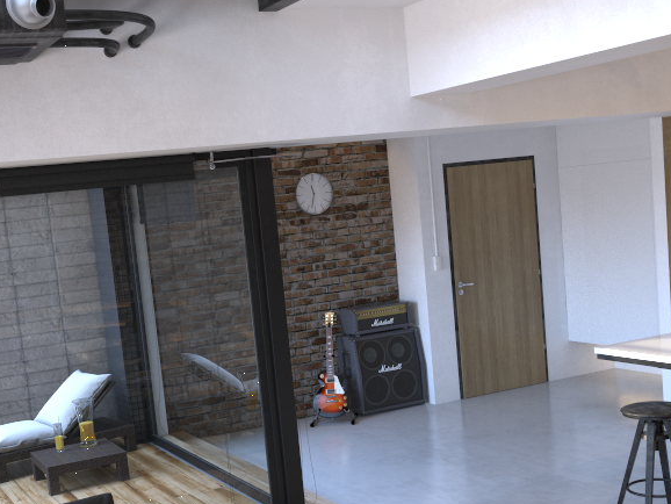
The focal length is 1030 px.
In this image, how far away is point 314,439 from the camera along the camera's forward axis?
832 cm

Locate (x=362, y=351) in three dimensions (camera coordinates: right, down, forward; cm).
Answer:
(24, 88, 906)

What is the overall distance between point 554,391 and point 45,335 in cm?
536

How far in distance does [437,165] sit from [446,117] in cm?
373

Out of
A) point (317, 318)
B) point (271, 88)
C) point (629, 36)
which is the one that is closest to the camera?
point (629, 36)

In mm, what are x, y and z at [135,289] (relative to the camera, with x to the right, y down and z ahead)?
(-1078, 202, 5494)

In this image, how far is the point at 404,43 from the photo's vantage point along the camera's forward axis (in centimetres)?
539

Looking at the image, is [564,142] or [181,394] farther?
[564,142]

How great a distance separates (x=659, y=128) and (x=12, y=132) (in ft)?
17.2

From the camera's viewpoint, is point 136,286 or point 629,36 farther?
point 136,286

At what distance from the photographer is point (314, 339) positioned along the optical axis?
30.2ft

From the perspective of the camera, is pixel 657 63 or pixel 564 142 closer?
pixel 657 63

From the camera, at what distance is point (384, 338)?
9176 millimetres

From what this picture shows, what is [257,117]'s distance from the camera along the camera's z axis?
197 inches

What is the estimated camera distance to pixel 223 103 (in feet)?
16.1

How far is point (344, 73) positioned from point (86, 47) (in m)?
1.38

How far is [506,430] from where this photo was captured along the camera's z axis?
26.5 feet

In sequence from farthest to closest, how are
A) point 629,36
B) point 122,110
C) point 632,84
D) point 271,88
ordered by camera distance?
point 632,84
point 271,88
point 122,110
point 629,36

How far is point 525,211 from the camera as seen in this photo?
381 inches

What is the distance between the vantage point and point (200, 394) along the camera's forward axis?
18.3 feet

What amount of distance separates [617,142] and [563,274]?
1.40 m

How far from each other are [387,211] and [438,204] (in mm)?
526

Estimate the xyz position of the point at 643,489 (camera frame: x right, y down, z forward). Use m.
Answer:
(1.88, 1.45, 6.31)
